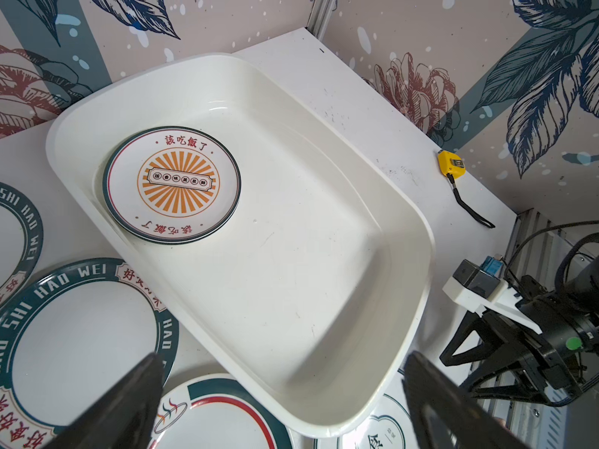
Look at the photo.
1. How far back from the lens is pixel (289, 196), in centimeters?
around 43.2 centimeters
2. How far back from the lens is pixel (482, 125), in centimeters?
around 62.4 centimeters
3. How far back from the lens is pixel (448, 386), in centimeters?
around 7.9 centimeters
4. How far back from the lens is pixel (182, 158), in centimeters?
around 37.7 centimeters
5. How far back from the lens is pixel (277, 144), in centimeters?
around 46.0 centimeters
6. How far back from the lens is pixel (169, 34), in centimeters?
around 43.0 centimeters
